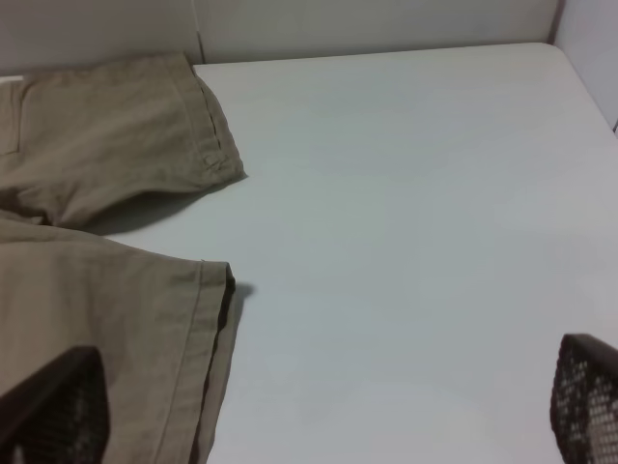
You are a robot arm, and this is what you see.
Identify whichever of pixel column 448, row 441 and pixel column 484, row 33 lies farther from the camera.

Pixel column 484, row 33.

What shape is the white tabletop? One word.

Rectangular

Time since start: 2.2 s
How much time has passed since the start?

2.2 seconds have passed since the start.

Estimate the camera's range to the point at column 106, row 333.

42.2 centimeters.

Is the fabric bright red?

No, it's brownish.

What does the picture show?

A brownish cloth lies on the left side of a plain white surface, with dark gripper fingers at the lower corners.

